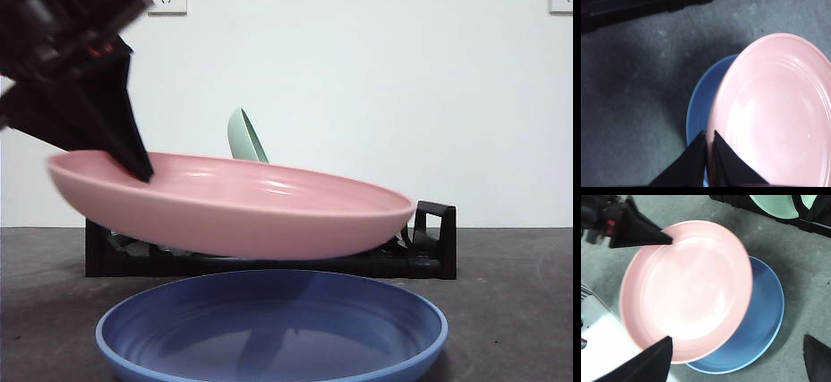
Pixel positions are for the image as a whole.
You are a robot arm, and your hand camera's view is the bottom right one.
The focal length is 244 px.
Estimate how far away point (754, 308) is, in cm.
38.2
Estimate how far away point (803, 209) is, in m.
0.393
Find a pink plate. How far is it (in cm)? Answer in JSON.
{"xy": [689, 288], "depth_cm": 36.0}
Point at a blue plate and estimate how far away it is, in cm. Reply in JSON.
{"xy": [762, 318], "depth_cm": 36.9}
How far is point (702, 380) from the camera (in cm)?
37.2
